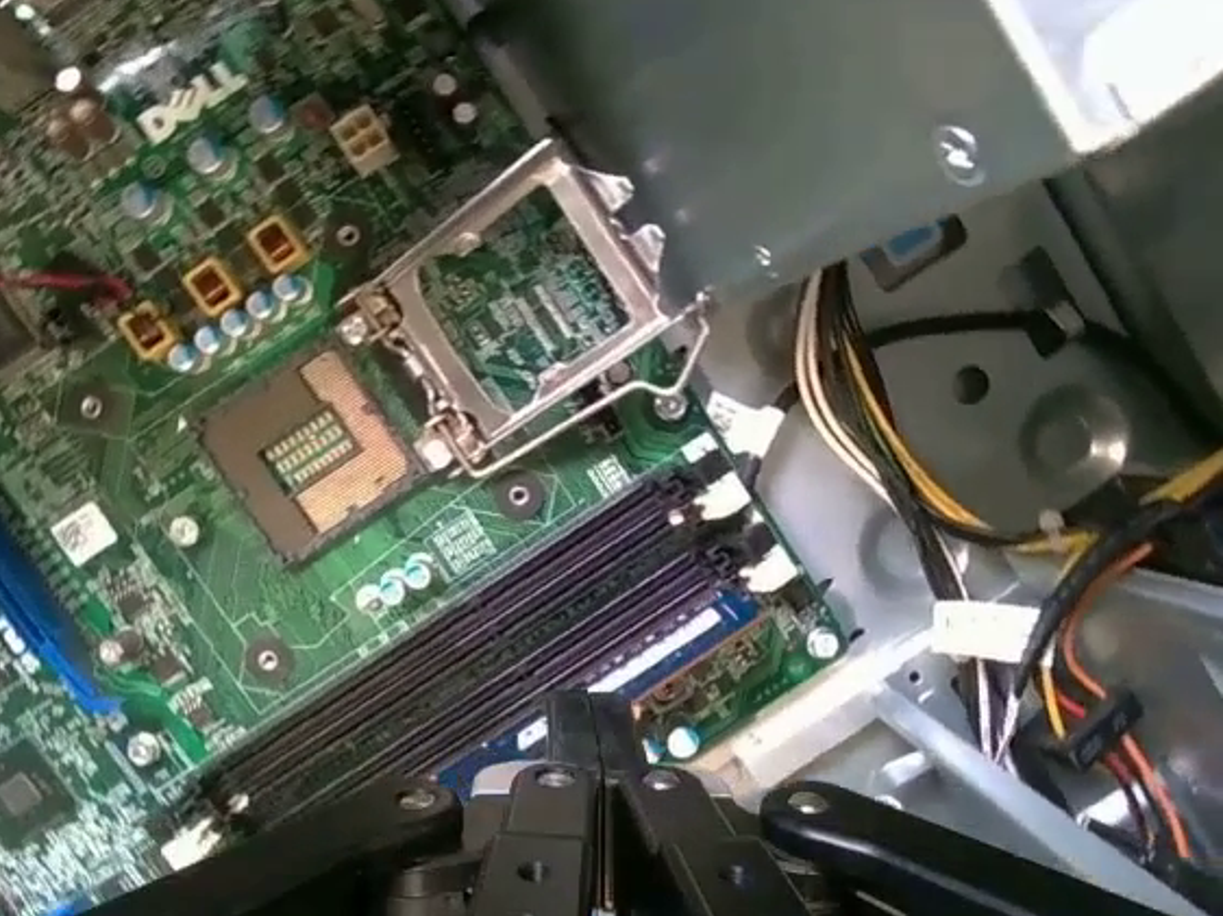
Edge to edge, the bare CPU socket spans 4cm.
The z-distance from the camera to the blue strip is 18cm.
The distance separating the blue strip at (695, 653) and the bare CPU socket at (314, 444) is roughly 10cm.
